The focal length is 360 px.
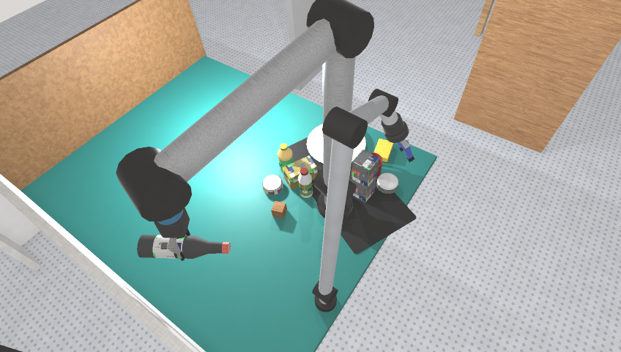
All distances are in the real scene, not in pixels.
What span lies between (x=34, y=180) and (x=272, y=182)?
3.529 ft

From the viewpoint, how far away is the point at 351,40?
2.664 feet

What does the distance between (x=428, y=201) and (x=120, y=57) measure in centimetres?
188.4

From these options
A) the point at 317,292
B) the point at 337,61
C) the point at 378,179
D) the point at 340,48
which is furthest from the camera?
the point at 378,179

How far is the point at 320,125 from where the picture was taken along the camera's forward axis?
1699 millimetres

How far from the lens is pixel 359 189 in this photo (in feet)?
4.62

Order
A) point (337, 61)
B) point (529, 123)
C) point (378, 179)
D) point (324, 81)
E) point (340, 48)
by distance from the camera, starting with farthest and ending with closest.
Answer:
point (529, 123)
point (378, 179)
point (324, 81)
point (337, 61)
point (340, 48)

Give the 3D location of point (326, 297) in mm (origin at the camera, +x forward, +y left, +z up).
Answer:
(1118, -51, -373)

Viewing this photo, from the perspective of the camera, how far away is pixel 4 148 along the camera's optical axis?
1461 mm

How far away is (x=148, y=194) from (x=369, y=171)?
0.79 m

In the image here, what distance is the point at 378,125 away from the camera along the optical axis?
2732mm

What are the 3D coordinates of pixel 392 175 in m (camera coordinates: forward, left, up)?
(1.479, -0.332, 0.001)

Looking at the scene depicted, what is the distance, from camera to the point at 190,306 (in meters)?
1.24

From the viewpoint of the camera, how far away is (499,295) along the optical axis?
1932mm

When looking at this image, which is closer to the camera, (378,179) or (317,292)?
(317,292)

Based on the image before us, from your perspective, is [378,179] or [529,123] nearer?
[378,179]

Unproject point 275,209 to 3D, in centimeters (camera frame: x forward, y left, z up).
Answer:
(140.3, 13.4, -12.9)

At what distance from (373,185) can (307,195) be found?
0.869ft

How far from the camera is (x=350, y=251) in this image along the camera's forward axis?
4.362ft

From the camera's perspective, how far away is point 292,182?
147.5 centimetres

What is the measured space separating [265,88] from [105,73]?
4.185 ft

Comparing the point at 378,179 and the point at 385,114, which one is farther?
the point at 378,179

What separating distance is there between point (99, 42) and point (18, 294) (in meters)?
1.55
